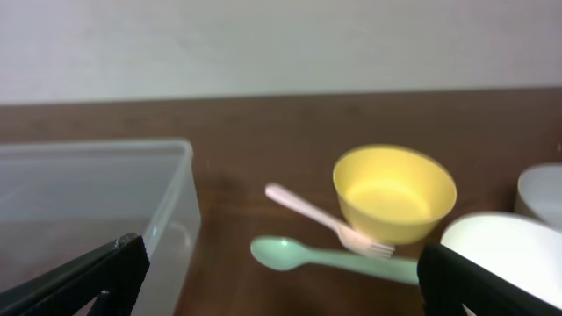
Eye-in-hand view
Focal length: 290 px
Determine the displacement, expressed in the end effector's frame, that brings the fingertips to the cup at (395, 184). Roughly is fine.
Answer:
14 centimeters to the right / 10 centimeters down / 23 centimeters forward
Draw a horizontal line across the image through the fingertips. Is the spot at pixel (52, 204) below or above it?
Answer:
Above
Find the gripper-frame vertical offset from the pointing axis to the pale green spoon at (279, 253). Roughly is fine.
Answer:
13 centimeters down
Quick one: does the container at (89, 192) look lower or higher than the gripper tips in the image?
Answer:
Higher
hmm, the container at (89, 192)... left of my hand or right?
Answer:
Left
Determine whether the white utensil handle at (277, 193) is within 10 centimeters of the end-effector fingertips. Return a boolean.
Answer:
False
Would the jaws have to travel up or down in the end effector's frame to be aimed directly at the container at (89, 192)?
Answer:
Down
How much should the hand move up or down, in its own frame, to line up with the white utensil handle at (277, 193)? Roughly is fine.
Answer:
11 centimeters down
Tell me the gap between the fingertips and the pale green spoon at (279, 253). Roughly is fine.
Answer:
About 19 centimeters
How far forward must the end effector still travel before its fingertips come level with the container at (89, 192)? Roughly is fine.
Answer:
About 19 centimeters
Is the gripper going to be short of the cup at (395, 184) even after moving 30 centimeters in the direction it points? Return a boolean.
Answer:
False
